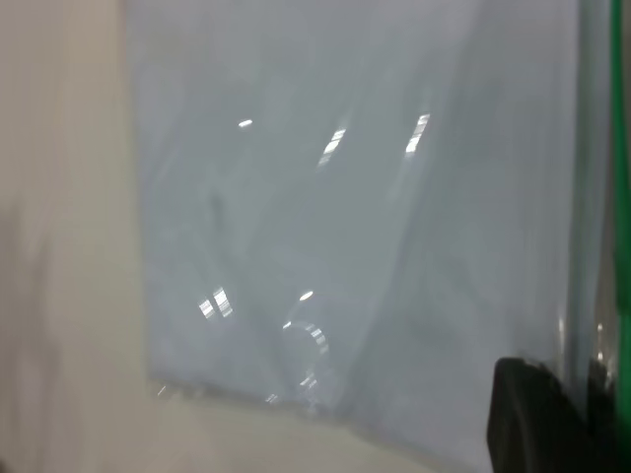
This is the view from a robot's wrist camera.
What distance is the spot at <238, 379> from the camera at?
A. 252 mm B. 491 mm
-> A. 252 mm
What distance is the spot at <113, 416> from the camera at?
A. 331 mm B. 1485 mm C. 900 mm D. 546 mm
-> A. 331 mm
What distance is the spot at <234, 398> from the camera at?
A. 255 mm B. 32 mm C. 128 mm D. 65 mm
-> A. 255 mm
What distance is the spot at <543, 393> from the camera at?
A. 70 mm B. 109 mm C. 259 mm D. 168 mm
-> B. 109 mm
